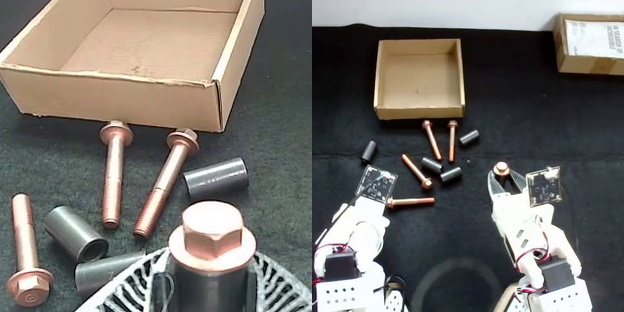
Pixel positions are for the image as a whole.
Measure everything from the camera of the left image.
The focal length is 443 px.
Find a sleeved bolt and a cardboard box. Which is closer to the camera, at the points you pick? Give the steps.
Sleeved bolt: at (210, 305), depth ≈ 11.7 cm
Cardboard box: at (117, 92), depth ≈ 28.5 cm
Depths: 11.7 < 28.5
Closer to the camera: sleeved bolt
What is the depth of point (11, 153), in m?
0.31
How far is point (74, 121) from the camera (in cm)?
32.3
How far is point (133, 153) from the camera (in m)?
0.30
